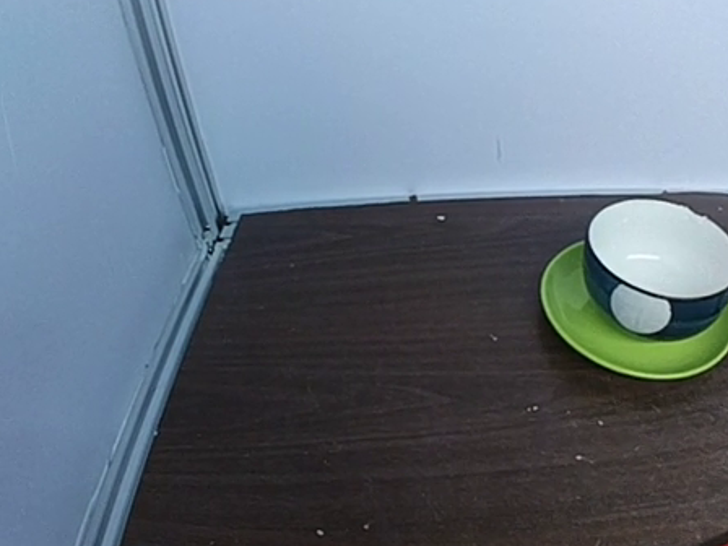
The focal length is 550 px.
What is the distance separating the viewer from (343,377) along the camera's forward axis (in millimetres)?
368

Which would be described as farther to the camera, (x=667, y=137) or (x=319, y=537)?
(x=667, y=137)

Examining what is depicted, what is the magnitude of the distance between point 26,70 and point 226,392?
10.33 inches

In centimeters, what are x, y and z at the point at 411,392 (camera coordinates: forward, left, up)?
(34.9, -3.1, -7.8)

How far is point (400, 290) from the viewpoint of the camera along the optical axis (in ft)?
1.415

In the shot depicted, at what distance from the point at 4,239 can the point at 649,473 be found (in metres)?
0.409

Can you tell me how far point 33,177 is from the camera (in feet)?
1.027

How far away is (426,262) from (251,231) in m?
0.181

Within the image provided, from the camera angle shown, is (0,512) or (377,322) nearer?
(0,512)

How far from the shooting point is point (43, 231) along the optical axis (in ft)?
1.057

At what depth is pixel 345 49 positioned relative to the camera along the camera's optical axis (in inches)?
18.57

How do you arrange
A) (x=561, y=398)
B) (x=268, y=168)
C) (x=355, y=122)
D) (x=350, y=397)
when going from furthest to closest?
1. (x=268, y=168)
2. (x=355, y=122)
3. (x=350, y=397)
4. (x=561, y=398)

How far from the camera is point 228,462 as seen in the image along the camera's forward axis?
32.3 centimetres

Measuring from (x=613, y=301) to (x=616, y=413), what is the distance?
0.071 metres

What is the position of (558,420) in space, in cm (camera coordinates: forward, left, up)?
(31.5, -12.0, -9.0)

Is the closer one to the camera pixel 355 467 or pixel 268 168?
pixel 355 467

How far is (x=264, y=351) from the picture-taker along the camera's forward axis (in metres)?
0.397

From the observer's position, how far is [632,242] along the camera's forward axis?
1.215ft

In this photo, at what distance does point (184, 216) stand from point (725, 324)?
486 millimetres

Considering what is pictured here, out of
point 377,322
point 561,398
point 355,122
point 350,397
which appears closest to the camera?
point 561,398

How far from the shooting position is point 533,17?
1.426 ft

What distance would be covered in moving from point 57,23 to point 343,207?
1.032 ft

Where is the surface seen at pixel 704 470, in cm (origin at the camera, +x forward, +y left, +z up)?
(26.6, -20.2, -11.6)
